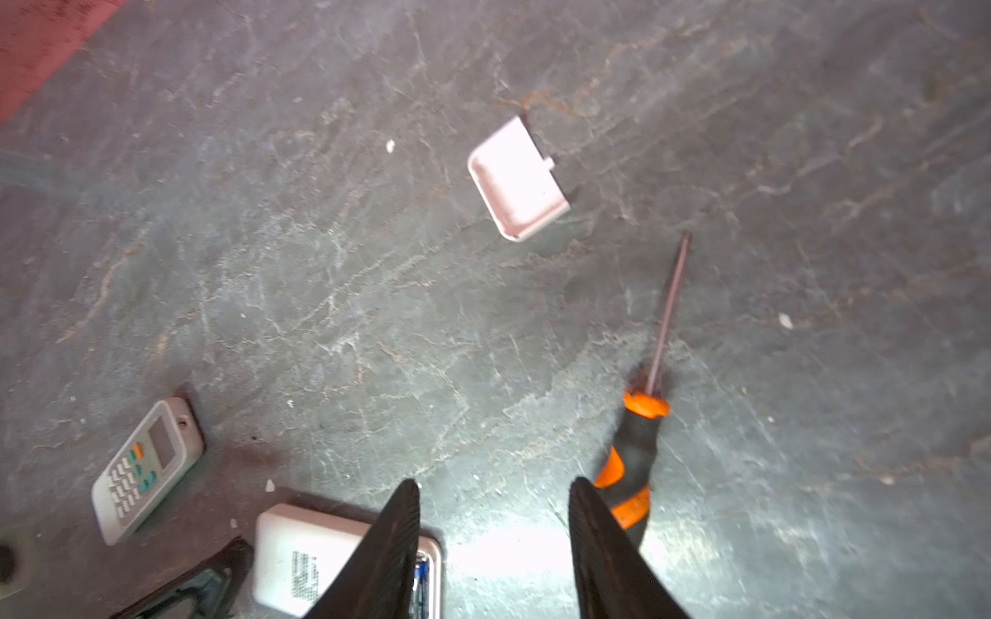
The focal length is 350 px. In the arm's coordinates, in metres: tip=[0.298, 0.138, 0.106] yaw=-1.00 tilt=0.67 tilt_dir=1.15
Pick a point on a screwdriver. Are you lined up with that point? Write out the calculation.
Screwdriver: pixel (624, 478)
Where the gripper would land if lowered straight down: (559, 417)
Gap right in the image ≈ 0.032 m
Gap up in the image ≈ -0.018 m
Image right, in the arm's axes = (cos(yaw), sin(yaw)) = (cos(-1.00), sin(-1.00)) = (0.540, -0.841)
Image up, in the arm's axes = (-sin(yaw), cos(yaw)) = (0.841, 0.540)
Move = gap right × image right + gap up × image up = 0.032 × (0.540, -0.841) + (-0.018) × (0.841, 0.540) = (0.002, -0.037) m
New position = tip + move = (0.298, 0.138) + (0.002, -0.037) = (0.300, 0.101) m
Distance to move = √(0.002² + (-0.037)²) = 0.037 m
Lined up (within 0.02 m)? 0.037 ≥ 0.02, so no
